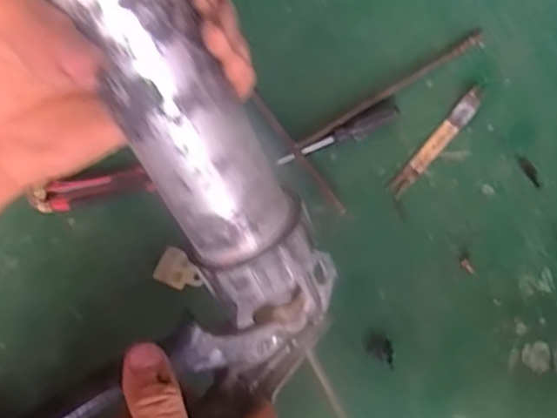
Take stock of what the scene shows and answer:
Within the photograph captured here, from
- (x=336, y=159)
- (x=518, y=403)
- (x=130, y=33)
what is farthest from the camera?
(x=336, y=159)

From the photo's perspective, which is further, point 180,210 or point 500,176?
point 500,176

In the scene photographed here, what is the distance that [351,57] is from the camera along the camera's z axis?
772 millimetres

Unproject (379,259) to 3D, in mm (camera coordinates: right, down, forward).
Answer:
(114, 56, 682)

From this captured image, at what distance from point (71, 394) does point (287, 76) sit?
0.439 m

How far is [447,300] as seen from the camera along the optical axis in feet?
2.190

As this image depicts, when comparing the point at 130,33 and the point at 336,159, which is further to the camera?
the point at 336,159

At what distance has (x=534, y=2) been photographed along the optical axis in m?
0.786

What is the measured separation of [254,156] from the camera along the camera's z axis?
287 millimetres

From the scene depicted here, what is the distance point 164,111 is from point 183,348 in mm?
134

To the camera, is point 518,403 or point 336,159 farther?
point 336,159

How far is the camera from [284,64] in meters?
0.760

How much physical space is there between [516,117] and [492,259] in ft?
0.611

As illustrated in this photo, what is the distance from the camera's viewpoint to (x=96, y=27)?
225 mm

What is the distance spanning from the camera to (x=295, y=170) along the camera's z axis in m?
0.708

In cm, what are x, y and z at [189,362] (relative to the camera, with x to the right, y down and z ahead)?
(-4.7, 8.1, 32.2)

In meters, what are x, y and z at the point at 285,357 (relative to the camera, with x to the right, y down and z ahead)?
(0.004, 0.089, 0.365)

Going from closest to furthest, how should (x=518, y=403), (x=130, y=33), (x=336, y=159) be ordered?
(x=130, y=33) < (x=518, y=403) < (x=336, y=159)

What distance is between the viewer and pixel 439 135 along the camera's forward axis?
0.725 m

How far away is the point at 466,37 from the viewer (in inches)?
29.94

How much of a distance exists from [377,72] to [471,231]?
234 millimetres

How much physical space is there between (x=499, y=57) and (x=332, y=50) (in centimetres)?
21.0

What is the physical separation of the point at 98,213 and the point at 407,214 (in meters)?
0.350
